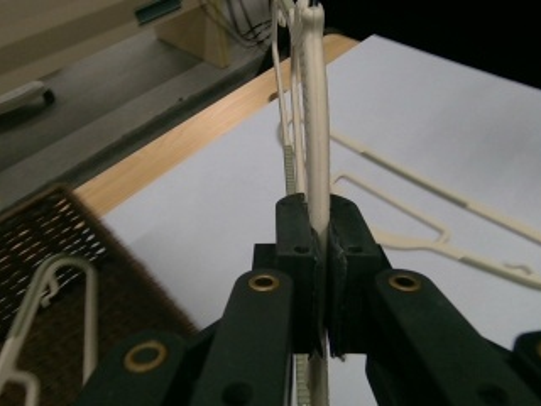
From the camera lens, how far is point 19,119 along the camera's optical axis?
164.1 centimetres

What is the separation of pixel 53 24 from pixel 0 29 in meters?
0.152

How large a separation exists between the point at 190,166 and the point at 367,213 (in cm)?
24.6

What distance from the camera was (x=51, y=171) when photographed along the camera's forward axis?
1406 millimetres

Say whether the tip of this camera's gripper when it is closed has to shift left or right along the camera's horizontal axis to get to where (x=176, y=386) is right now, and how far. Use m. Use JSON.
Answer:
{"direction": "left", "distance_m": 0.026}

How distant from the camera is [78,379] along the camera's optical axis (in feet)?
1.076

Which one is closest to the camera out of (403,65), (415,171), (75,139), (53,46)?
(415,171)

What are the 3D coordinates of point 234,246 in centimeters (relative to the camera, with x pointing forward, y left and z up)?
(41.8, 4.1, -4.9)

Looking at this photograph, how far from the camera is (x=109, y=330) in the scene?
35.6 cm

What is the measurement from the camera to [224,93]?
1667mm

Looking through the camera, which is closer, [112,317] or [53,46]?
[112,317]

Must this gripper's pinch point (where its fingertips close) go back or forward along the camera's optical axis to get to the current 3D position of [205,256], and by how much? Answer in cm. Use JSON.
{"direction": "forward", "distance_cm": 29.9}

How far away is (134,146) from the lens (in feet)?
4.834

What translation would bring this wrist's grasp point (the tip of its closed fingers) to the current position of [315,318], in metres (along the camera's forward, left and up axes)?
(-0.029, 0.001, -0.019)

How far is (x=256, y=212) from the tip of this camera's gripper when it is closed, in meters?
0.337

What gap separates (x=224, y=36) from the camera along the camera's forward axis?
1.715 meters

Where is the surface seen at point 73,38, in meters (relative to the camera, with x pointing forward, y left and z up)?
(1.289, 0.691, 0.578)

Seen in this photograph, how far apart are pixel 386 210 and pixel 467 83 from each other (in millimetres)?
315

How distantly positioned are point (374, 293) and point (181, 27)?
205.2cm

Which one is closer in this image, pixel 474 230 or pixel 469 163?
pixel 474 230

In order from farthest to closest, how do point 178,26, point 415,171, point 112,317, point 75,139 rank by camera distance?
point 178,26 > point 75,139 > point 415,171 > point 112,317

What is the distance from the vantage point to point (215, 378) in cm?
5.1

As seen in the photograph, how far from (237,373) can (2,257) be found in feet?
1.178

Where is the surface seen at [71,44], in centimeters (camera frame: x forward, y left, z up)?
(129.3, 69.9, 55.6)

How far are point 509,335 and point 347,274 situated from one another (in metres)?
0.345

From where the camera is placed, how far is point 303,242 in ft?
0.273

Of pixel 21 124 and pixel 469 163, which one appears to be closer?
pixel 469 163
